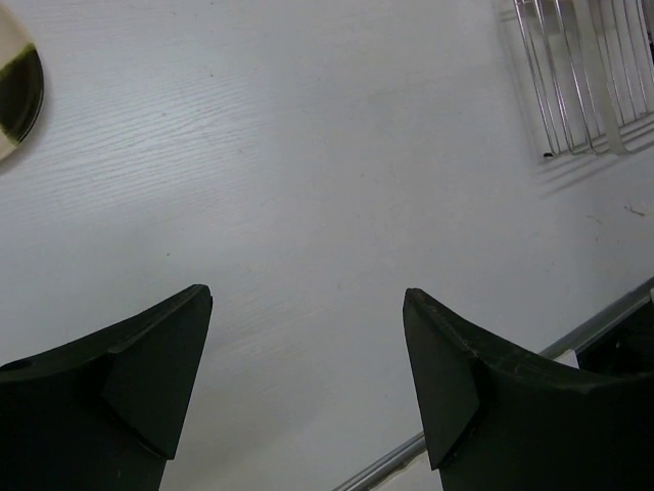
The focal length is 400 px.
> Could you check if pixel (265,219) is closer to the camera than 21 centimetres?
no
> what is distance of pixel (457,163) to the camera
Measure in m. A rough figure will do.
0.48
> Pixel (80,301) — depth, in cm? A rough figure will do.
33
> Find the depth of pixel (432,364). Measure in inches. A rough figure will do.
4
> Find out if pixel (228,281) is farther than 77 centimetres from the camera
no
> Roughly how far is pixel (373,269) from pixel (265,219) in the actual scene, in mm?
132
